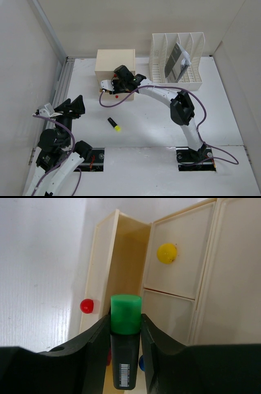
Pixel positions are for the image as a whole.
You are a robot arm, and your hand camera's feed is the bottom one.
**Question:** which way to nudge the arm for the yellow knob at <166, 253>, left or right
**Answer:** right

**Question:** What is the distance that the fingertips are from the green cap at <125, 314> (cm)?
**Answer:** 2.2 cm

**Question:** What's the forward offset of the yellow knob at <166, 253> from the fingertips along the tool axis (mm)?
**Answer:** 45 mm

